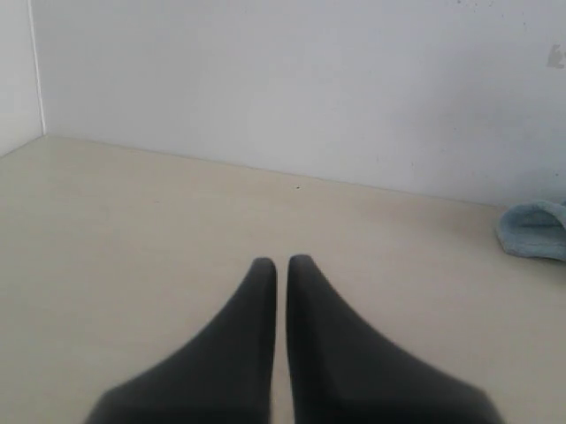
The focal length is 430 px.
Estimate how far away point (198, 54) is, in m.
0.626
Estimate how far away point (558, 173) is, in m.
0.649
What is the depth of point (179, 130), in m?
0.688
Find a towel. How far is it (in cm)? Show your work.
Pixel: (534, 231)
Edges: (531, 202), (531, 257)
Size in pixels = 257 - 202 = 55 px
True size ≈ 7.5 cm
Distance = focal length * true size / size in pixels = 430 * 7.5 / 55 = 58.6 cm
